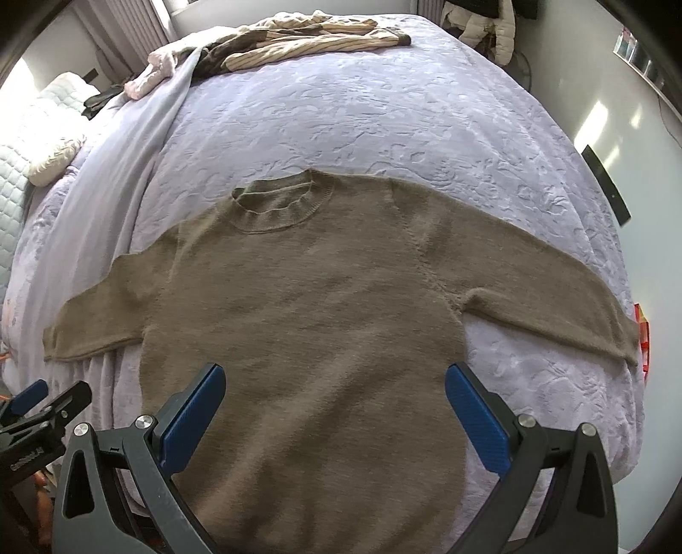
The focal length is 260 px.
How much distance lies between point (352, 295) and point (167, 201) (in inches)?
14.81

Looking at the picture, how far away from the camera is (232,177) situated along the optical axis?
0.377m

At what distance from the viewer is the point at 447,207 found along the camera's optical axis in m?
0.306

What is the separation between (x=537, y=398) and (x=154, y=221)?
0.620 meters

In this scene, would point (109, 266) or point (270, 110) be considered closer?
point (109, 266)

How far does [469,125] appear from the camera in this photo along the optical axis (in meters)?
0.350

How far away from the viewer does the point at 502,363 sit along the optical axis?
0.768 ft

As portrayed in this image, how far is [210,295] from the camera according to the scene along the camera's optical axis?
1.001ft

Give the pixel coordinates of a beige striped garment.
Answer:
[307,43]

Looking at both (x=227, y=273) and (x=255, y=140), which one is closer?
(x=227, y=273)

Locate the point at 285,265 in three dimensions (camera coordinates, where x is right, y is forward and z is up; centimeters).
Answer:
(-5.8, 30.9, 3.0)

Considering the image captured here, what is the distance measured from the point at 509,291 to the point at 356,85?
1.611 ft

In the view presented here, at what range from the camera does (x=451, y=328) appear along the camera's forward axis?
252mm

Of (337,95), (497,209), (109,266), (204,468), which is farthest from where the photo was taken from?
(337,95)

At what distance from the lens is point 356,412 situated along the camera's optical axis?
236mm

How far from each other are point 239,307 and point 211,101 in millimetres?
591

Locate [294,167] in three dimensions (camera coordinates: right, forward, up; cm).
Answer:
(-5.9, 36.1, 18.4)

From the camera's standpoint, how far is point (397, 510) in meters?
0.194
